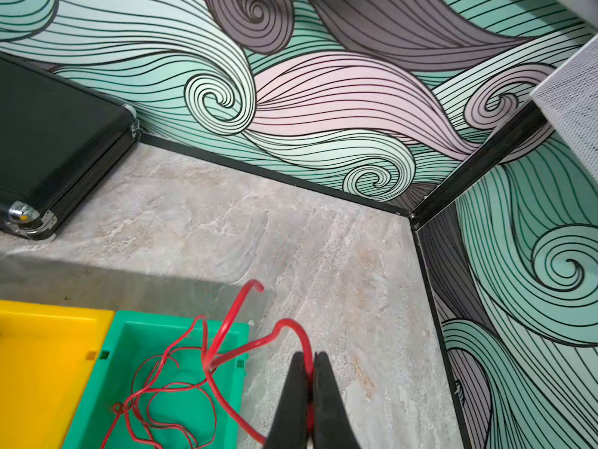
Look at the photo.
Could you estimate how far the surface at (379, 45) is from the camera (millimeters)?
349
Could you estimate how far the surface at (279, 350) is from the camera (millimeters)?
335
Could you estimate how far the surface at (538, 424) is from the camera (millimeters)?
325
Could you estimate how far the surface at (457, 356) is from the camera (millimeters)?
452
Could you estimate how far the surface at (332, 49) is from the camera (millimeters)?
358
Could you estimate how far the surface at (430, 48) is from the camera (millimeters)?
346
